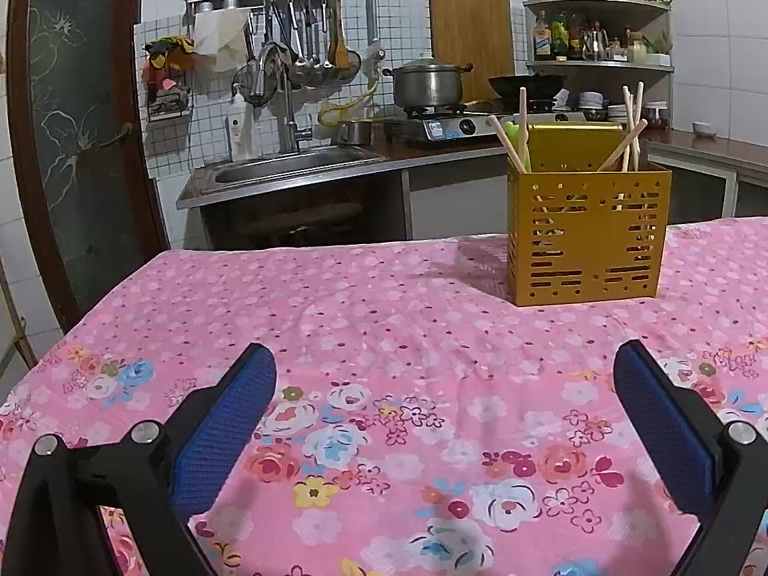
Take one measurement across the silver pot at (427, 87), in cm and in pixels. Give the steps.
Physical span ≈ 23.6 cm
Opposite edges: (393, 88), (462, 81)
Apparent span = sqrt((462 - 393)^2 + (88 - 81)^2) = 69 px
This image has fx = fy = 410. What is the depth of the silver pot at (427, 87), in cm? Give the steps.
Depth = focal length * physical span / apparent span = 410 * 23.6 / 69 = 140.2 cm
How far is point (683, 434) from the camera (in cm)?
6.6
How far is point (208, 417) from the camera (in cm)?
7.2
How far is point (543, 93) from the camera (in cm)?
150.0
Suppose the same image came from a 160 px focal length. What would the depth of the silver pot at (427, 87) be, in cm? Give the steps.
Depth = focal length * physical span / apparent span = 160 * 23.6 / 69 = 54.7 cm
